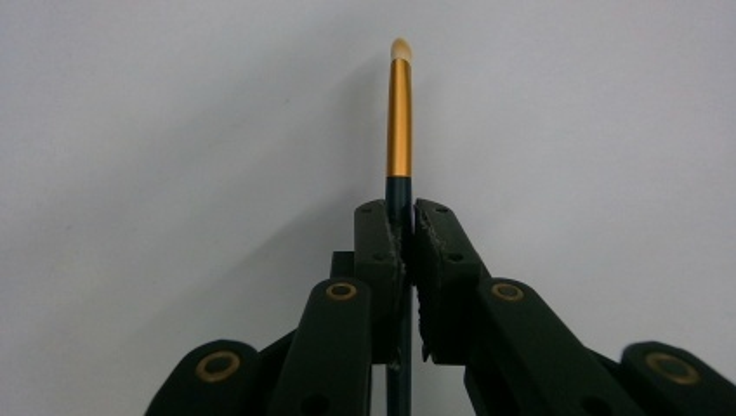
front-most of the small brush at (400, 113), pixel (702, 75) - The small brush at (400, 113)
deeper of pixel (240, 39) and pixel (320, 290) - Pixel (240, 39)
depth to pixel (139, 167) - 13 cm
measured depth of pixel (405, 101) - 10 cm
